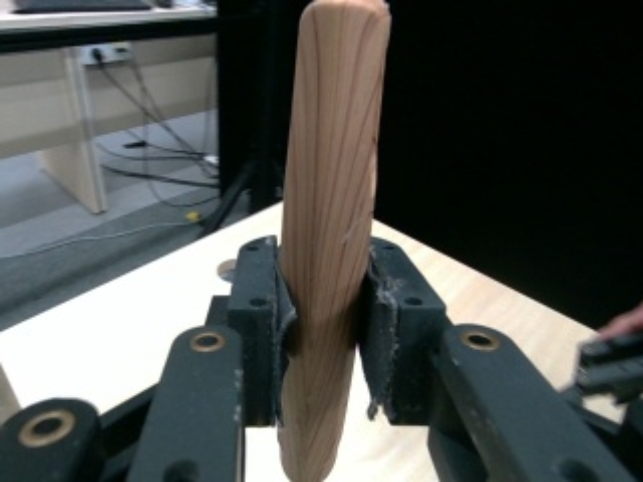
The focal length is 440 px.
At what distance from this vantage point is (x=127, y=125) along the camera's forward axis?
6.019 ft

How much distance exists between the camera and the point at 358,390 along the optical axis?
0.441 metres

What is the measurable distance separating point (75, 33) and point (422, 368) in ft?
4.155

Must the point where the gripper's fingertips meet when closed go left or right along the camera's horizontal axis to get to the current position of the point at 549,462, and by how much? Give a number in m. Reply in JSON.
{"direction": "right", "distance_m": 0.026}

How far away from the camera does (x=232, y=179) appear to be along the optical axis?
1784 mm

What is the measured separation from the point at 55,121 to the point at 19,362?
153.4 cm

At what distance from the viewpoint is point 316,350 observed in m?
0.093

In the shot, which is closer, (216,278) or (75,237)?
(216,278)

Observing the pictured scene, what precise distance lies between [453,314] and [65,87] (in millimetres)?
1682

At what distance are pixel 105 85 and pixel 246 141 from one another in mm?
621

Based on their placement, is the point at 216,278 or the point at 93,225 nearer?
the point at 216,278

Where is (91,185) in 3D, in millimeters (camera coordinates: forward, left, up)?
(1853, 1026, 246)

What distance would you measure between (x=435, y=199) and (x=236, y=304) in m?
1.216

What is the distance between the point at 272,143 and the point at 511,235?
0.903 m

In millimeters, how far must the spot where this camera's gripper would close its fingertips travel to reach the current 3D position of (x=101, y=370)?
390

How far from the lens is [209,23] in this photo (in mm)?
1300

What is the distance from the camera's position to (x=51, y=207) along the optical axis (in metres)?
1.937

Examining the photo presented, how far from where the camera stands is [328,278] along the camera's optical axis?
0.087m

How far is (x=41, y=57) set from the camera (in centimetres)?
147.2

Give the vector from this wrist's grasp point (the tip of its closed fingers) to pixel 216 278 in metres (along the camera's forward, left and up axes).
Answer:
(0.442, 0.137, -0.041)

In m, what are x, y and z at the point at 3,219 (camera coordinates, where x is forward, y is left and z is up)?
(1.813, 1.422, 0.094)

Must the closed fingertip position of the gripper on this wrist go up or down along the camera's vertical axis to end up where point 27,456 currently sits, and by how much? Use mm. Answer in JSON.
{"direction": "down", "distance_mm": 17}

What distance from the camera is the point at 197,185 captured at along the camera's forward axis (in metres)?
2.249

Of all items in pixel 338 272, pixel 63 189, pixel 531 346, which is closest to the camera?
pixel 338 272

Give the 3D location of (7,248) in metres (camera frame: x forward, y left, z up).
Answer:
(1.657, 1.282, -0.029)

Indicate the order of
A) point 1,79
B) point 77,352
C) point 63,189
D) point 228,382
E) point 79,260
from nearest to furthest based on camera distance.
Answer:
1. point 228,382
2. point 77,352
3. point 1,79
4. point 79,260
5. point 63,189

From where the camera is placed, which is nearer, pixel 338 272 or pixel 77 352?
pixel 338 272
